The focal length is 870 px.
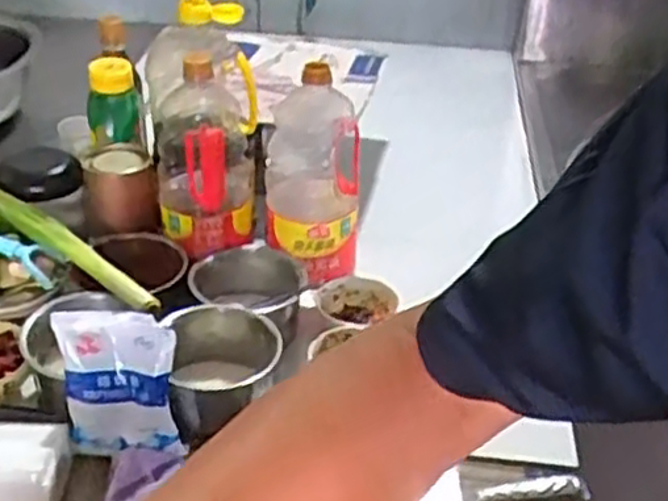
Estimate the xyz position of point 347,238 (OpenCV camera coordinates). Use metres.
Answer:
(0.016, -0.014, 1.023)

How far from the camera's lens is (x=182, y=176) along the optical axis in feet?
3.312

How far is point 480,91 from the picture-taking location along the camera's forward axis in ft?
5.752

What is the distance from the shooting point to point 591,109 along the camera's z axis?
1.689m

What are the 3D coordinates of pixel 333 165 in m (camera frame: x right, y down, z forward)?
(-0.001, -0.097, 0.994)

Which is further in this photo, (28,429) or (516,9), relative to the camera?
(516,9)

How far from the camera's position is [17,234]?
0.954 meters

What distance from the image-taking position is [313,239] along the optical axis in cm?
100.7

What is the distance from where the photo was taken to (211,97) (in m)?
0.997

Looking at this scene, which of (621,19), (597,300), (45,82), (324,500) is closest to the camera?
(597,300)

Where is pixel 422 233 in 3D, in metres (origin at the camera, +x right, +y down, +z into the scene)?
(0.182, -0.035, 1.791)

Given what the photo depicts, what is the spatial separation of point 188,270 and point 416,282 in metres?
0.906

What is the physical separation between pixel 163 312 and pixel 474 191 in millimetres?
1067

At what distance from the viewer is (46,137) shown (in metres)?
1.397

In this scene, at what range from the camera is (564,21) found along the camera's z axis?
1620 millimetres

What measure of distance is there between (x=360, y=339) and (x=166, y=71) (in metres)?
0.725

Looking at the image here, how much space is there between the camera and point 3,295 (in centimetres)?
92.9

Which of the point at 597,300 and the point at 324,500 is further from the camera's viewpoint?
the point at 324,500

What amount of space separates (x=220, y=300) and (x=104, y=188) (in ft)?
0.623

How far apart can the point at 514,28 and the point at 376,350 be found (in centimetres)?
142.2

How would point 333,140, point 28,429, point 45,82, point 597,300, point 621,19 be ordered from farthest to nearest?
1. point 621,19
2. point 45,82
3. point 333,140
4. point 28,429
5. point 597,300

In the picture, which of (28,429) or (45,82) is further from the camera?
(45,82)

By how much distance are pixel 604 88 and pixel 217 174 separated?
0.944 m
